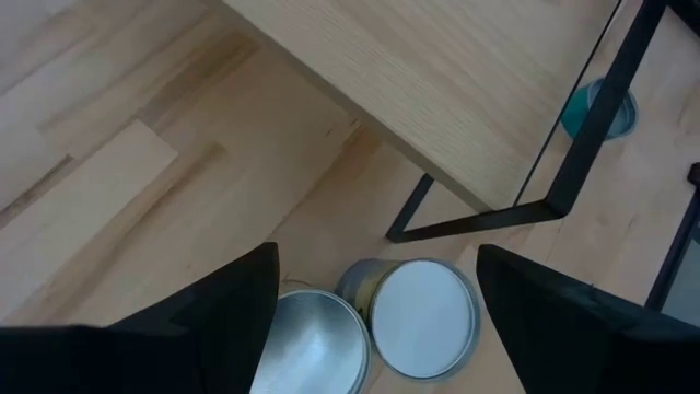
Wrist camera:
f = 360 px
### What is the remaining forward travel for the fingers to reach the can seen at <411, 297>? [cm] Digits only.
7.3

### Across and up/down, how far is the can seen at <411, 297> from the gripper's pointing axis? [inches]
right: 0.9; down: 2.5

